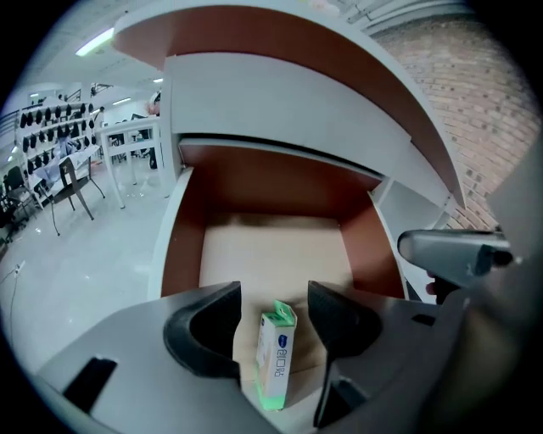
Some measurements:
Who is nearer to the camera, the open wooden drawer at pixel (280, 182) or the spot at (164, 225)?
Answer: In this photo, of the open wooden drawer at pixel (280, 182) and the spot at (164, 225), the one closer to the camera is the spot at (164, 225).
Please report the distance between the lens and the spot at (310, 179). Report lengths in millimeters.
Answer: As far as I can tell, the spot at (310, 179) is 184 millimetres from the camera.
